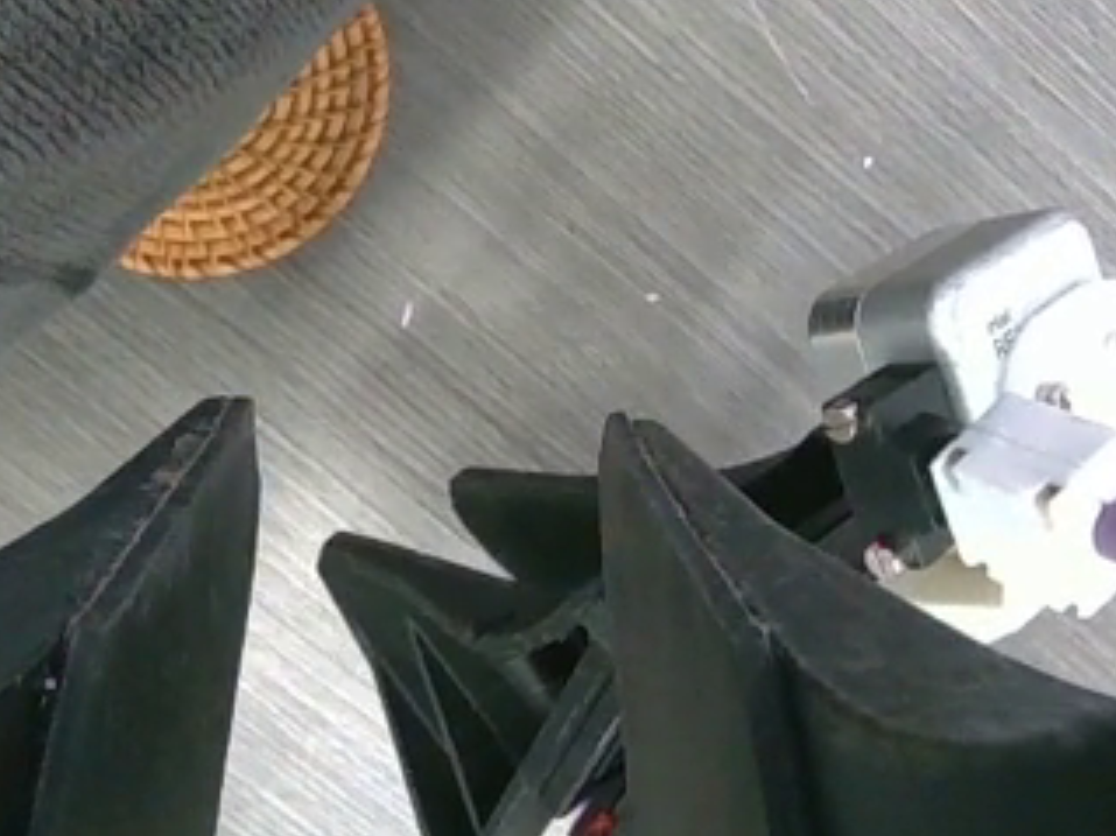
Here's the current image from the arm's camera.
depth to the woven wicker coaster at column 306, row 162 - 374 millimeters.
